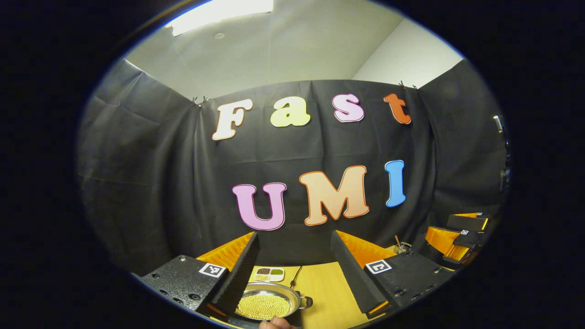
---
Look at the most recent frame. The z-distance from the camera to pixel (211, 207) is 72.4 cm.
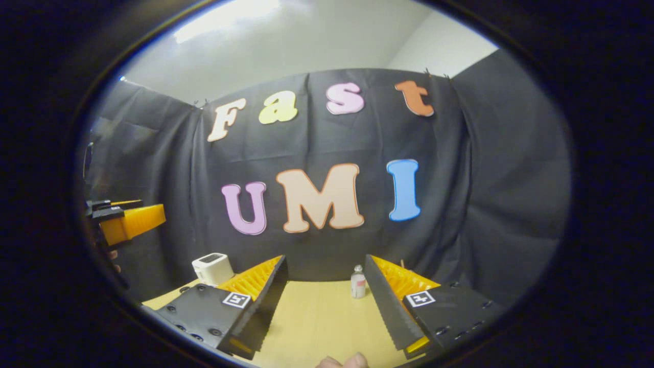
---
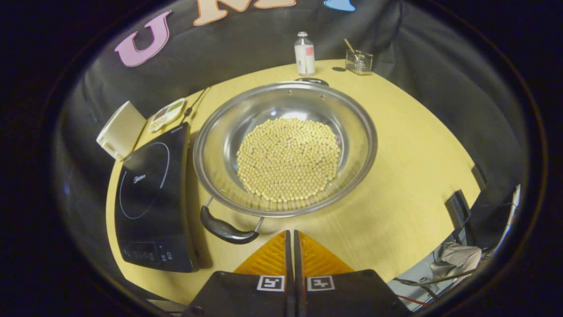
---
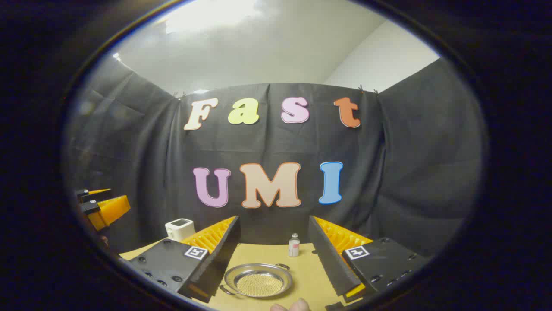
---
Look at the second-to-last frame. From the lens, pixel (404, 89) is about 63.7 cm away.
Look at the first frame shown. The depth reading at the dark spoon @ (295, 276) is 54.7 cm.
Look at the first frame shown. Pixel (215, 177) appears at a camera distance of 74.8 cm.
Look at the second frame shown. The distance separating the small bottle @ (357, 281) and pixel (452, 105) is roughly 122.5 cm.
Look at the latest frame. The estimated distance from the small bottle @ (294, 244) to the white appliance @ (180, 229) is 66.1 cm.
